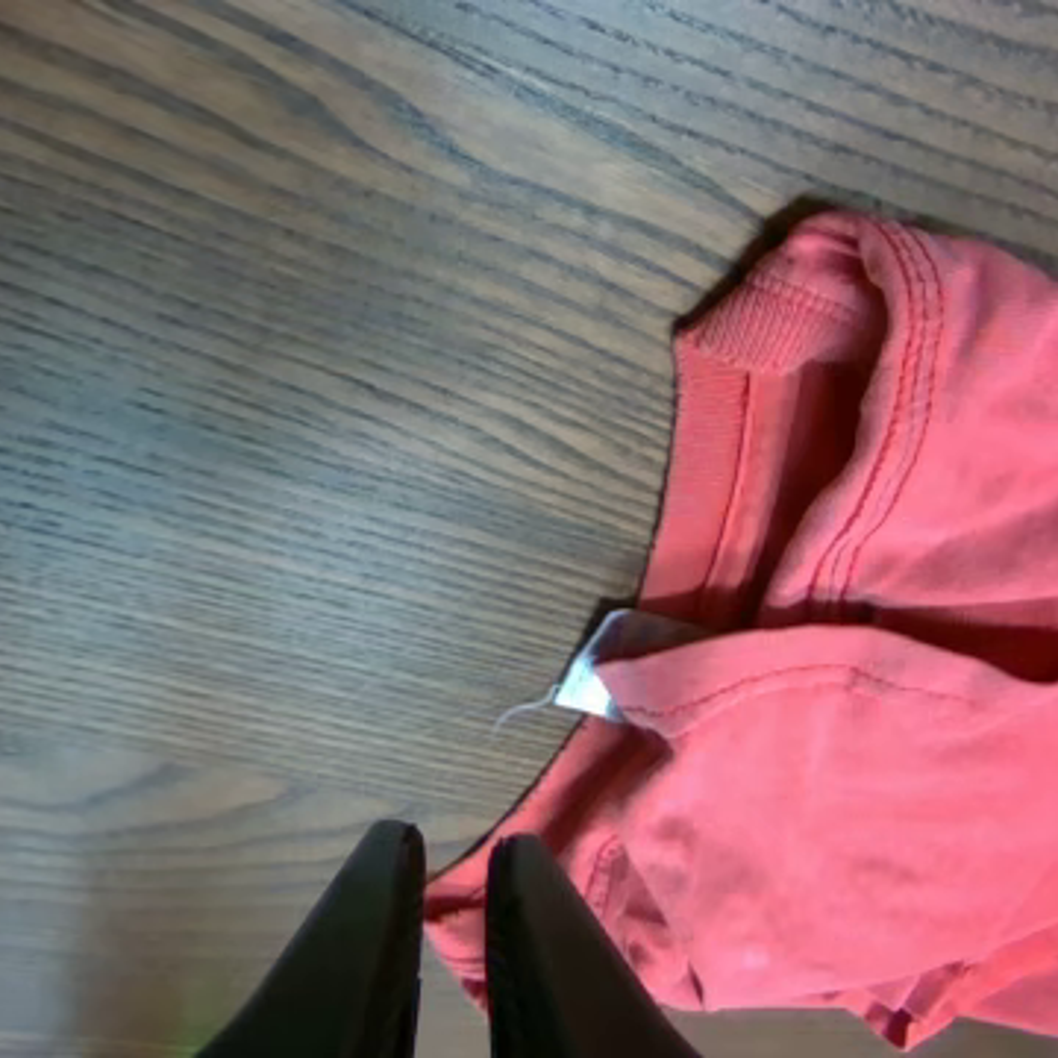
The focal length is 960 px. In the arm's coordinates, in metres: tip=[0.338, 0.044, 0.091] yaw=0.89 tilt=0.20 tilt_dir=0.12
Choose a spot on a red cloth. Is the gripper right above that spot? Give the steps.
Red cloth: at (944, 797)
Where the gripper would land: (383, 416)
Offset right in the picture ~ 0.139 m
Offset up in the picture ~ -0.111 m
Picture right, in the arm's axes = (cos(yaw), sin(yaw)) = (cos(0.89), sin(0.89)) = (0.629, 0.777)
Picture up, in the arm's axes = (-sin(yaw), cos(yaw)) = (-0.777, 0.629)
Move = offset right * picture right + offset up * picture up = 0.139 * (0.629, 0.777) + (-0.111) * (-0.777, 0.629) = (0.174, 0.038) m
New position = tip + move = (0.338, 0.044) + (0.174, 0.038) = (0.512, 0.082) m
Distance to move = sqrt(0.174**2 + 0.038**2) = 0.178 m
Lined up (within 0.02 m)? 0.178 >= 0.02, so no
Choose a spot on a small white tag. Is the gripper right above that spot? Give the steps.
Small white tag: at (639, 633)
Where the gripper would land: (383, 416)
Offset right in the picture ~ 0.054 m
Offset up in the picture ~ -0.054 m
Picture right, in the arm's axes = (cos(yaw), sin(yaw)) = (cos(0.89), sin(0.89)) = (0.629, 0.777)
Picture up, in the arm's axes = (-sin(yaw), cos(yaw)) = (-0.777, 0.629)
Move = offset right * picture right + offset up * picture up = 0.054 * (0.629, 0.777) + (-0.054) * (-0.777, 0.629) = (0.076, 0.008) m
New position = tip + move = (0.338, 0.044) + (0.076, 0.008) = (0.414, 0.052) m
Distance to move = sqrt(0.076**2 + 0.008**2) = 0.076 m
Lined up (within 0.02 m)? 0.076 >= 0.02, so no
